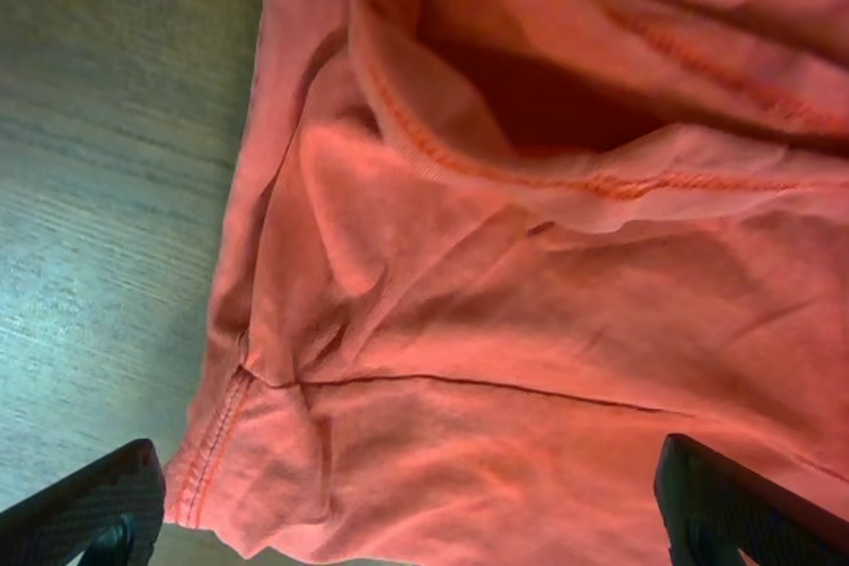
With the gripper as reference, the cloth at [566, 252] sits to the right.
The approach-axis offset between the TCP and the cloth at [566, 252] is 6.9 centimetres.
